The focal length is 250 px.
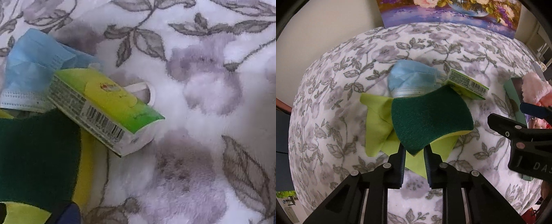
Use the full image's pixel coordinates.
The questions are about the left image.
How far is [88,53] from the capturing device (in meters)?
0.214

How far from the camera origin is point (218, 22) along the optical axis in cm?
19.1

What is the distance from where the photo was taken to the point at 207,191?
0.149 meters

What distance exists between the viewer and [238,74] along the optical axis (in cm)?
17.1

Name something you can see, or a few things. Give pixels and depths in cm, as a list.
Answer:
- flowered blanket (195, 96): 17.3 cm

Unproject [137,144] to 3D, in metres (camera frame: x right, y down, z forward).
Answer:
(0.000, 0.020, 0.155)

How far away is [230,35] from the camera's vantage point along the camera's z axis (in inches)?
7.24

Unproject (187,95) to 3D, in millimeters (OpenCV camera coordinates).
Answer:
(34, -12, 175)

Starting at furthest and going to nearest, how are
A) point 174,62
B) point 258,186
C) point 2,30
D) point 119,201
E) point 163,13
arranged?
point 2,30 > point 163,13 > point 174,62 > point 119,201 > point 258,186

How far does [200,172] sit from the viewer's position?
155 millimetres

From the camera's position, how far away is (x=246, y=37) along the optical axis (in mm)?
180

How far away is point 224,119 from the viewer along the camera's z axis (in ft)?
0.532

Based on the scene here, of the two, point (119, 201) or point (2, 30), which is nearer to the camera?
point (119, 201)

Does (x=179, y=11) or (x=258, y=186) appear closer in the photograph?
(x=258, y=186)

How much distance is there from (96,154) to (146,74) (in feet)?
0.229

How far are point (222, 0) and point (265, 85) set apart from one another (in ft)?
0.291

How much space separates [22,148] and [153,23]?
5.66 inches

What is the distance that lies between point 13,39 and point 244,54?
24.1cm
